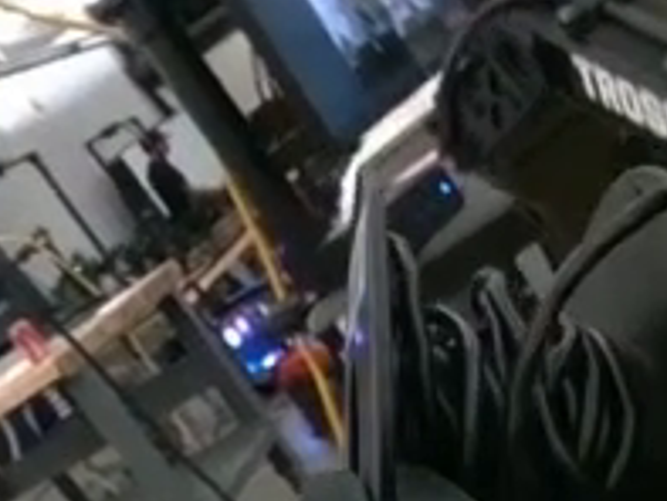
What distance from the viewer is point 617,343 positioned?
0.450 feet

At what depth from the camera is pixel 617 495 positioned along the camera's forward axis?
132mm

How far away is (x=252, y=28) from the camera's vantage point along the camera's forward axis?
38.30 inches

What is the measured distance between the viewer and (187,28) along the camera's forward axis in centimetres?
112.2

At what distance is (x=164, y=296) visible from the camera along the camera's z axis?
11.204 feet

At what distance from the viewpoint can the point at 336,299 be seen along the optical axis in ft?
3.740

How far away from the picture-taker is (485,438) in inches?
4.82

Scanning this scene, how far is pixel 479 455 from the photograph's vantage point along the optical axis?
0.121 m
